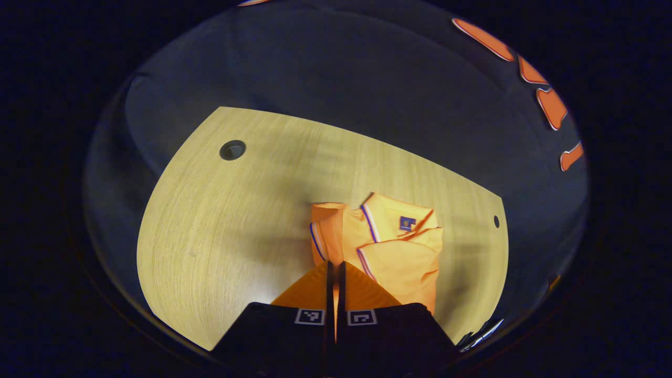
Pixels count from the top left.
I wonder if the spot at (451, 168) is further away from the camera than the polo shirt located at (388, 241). Yes
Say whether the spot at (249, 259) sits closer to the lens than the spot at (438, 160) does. Yes
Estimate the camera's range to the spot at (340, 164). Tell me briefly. Measured from the camera, the spot at (340, 164) is 34.7 cm away.
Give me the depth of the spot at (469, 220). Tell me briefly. Relative to the camera, the spot at (469, 220) sits at a depth of 37.2 cm.
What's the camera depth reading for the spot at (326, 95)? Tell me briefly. Measured from the camera, the spot at (326, 95) is 28.0 cm away.
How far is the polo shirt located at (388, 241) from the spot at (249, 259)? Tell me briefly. Going straight from the polo shirt located at (388, 241) to the spot at (249, 259) covers 23.4 cm.
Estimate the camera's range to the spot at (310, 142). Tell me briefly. In this image, the depth of the spot at (310, 142) is roughly 35.6 cm.
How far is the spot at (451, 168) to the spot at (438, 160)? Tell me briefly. Going straight from the spot at (451, 168) to the spot at (438, 160) covers 6.0 cm.
